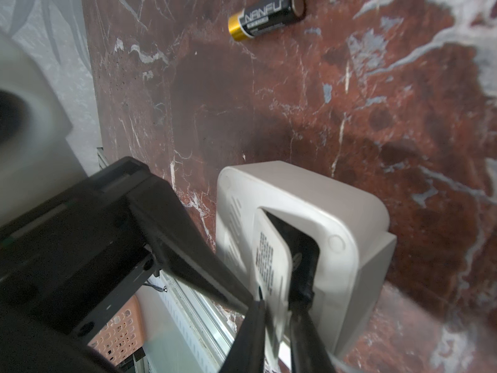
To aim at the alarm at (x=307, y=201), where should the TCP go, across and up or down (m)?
Translate 0.012 meters right and 0.046 meters up.

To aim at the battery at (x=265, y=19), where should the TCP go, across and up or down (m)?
Translate 0.007 meters left and 0.113 meters up.

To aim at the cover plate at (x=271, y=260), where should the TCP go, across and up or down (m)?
Translate 0.003 meters left and 0.024 meters up.

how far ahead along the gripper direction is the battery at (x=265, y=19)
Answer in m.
Approximately 0.074 meters.

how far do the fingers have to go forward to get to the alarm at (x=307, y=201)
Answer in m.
Around 0.010 meters forward.

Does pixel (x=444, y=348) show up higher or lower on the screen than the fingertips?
In the photo, pixel (x=444, y=348) appears lower than the fingertips.

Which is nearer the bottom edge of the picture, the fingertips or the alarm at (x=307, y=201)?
The fingertips are nearer the bottom of the picture than the alarm at (x=307, y=201).

